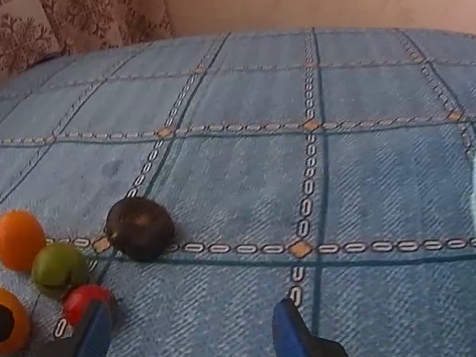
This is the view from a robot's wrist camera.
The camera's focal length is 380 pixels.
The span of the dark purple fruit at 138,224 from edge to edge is 42mm.
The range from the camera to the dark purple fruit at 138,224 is 222mm.
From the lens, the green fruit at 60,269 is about 205mm away.
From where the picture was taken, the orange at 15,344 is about 185mm away.
